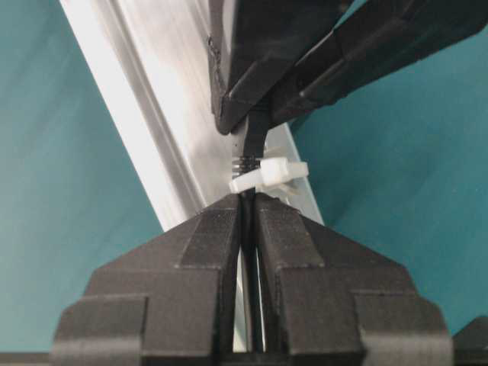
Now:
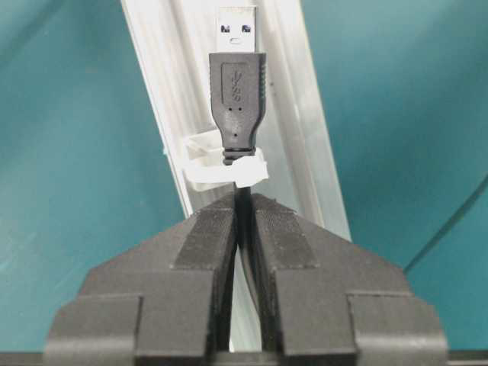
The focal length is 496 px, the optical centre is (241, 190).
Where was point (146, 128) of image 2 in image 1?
out of view
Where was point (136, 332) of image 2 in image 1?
on the gripper
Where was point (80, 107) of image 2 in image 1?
out of view
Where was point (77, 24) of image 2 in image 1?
out of view
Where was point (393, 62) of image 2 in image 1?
out of view
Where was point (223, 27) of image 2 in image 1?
out of view
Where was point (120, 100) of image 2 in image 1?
out of view
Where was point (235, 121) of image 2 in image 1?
moved
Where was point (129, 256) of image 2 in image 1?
on the gripper
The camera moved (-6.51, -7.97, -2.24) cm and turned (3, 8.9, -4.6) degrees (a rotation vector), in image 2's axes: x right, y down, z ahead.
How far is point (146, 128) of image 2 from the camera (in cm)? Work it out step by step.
Same point in image 1: out of view, so can't triangulate
Depth by eye ≈ 20.2 cm
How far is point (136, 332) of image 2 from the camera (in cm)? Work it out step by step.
Same point in image 1: it moves with the camera, so can't triangulate
Depth by eye ≈ 7.9 cm
